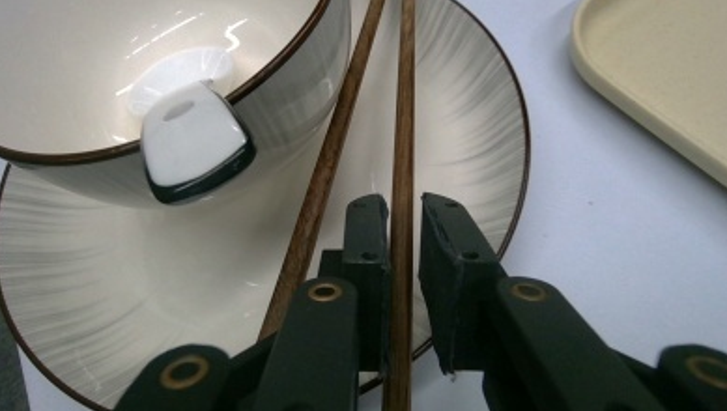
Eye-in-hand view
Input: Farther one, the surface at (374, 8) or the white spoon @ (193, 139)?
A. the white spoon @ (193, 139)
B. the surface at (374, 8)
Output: B. the surface at (374, 8)
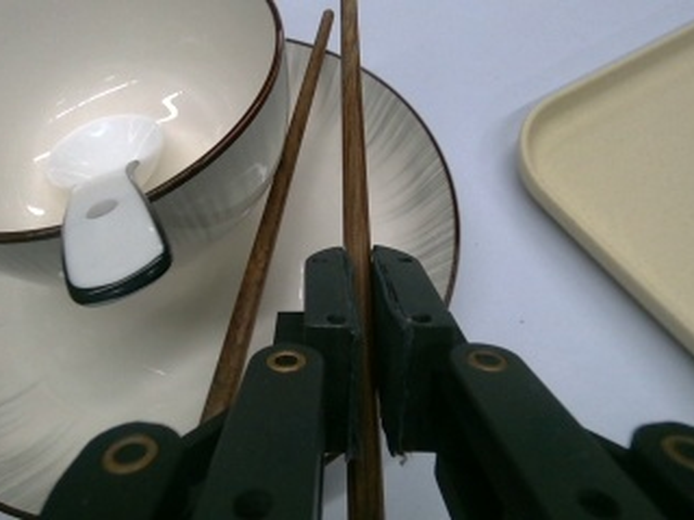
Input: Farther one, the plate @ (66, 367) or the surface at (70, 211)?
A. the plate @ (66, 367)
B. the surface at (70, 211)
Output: A. the plate @ (66, 367)
